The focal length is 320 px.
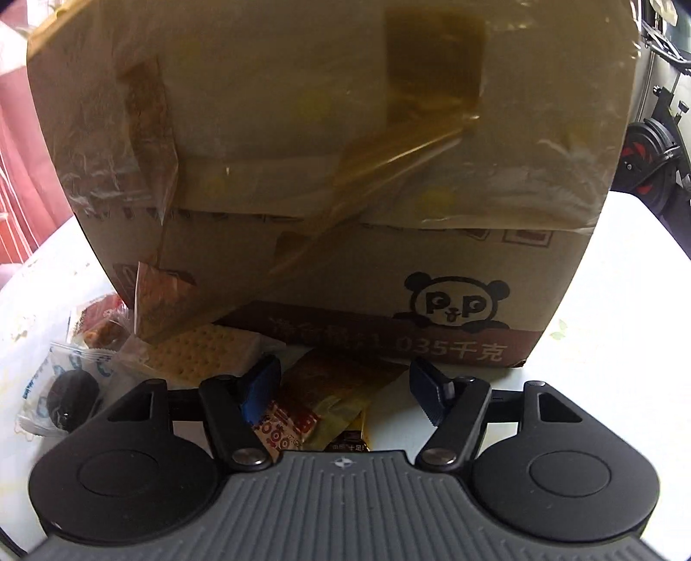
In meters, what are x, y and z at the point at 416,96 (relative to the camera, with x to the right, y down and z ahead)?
(0.022, -0.058, 0.084)

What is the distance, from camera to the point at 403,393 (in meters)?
0.16

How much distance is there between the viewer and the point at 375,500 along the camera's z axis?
0.150 feet

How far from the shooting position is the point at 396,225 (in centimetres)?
11.5

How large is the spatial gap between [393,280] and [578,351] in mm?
143

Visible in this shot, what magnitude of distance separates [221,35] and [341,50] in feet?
0.14

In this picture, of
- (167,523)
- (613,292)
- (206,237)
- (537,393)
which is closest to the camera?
(167,523)

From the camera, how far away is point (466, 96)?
0.08 meters

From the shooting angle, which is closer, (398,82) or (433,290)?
(398,82)

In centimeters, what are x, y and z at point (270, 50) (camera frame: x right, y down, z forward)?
(-2.4, -7.5, 8.1)

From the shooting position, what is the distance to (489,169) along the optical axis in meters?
0.09

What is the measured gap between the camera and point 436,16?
64mm

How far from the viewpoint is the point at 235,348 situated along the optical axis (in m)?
0.17

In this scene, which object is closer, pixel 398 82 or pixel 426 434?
pixel 398 82

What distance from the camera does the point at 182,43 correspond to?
8.0 cm

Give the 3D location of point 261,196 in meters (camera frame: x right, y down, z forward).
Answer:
(-0.032, -0.034, 0.117)

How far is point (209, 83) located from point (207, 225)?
2.52 inches

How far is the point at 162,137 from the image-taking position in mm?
108

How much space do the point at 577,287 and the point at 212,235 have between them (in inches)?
10.19

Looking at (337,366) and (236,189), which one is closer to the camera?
(236,189)

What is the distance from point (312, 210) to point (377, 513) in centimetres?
9.9

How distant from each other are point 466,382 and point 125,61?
177 mm

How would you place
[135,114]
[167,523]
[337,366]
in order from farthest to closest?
[337,366] → [135,114] → [167,523]
